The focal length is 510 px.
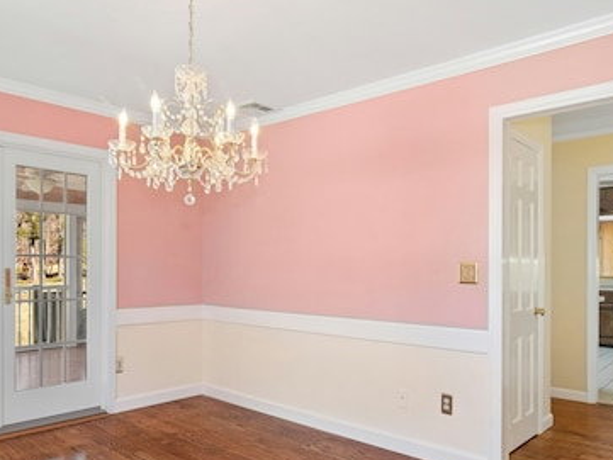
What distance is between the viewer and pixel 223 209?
499 cm

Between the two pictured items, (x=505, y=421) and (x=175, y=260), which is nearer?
(x=505, y=421)

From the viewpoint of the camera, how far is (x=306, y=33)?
3.06 meters

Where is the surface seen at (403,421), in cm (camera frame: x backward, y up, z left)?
(-357, -137, -68)

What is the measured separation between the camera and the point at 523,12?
9.35 ft

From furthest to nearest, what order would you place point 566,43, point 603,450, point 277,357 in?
point 277,357
point 603,450
point 566,43

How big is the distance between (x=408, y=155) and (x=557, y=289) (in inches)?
105

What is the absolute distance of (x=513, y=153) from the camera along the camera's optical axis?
363cm

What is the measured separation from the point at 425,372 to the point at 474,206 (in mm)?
1173

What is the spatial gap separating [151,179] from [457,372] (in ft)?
7.55

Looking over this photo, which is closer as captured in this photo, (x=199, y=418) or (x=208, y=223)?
(x=199, y=418)

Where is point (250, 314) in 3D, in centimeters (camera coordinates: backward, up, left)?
(-465, -79, 52)

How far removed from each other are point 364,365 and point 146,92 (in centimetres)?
272

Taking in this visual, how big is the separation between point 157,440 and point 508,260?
278 cm

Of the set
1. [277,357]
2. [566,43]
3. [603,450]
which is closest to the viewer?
[566,43]

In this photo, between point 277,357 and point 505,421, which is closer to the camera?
point 505,421

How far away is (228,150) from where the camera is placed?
2480mm

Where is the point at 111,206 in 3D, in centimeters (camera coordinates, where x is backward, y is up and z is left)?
(-436, 20, 170)

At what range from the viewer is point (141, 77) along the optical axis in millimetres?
3719

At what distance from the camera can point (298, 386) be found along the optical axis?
4225 millimetres

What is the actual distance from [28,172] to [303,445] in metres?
2.98

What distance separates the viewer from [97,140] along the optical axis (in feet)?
14.3

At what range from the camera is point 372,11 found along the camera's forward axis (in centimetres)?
282
